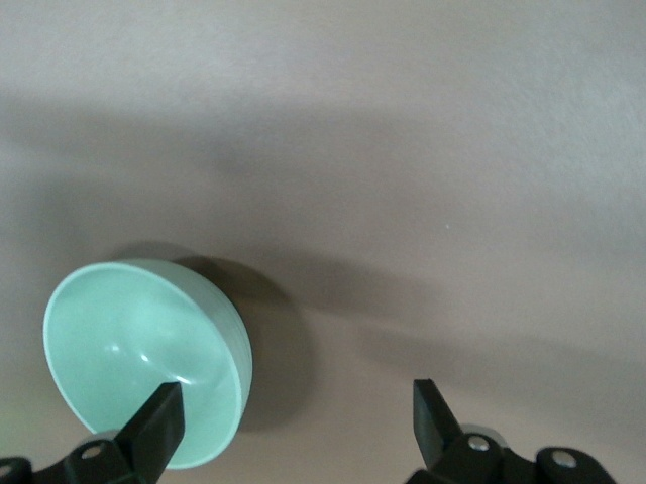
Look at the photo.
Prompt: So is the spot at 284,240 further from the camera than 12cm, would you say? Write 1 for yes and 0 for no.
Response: 1

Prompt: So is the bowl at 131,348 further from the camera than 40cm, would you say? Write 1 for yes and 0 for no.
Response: 0

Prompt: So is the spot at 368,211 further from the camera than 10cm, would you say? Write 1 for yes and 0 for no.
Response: 1

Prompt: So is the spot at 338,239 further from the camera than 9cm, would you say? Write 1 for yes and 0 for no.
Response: 1

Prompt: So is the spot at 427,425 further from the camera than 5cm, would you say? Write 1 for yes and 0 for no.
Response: 1

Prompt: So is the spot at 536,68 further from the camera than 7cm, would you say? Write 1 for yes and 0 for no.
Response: 1

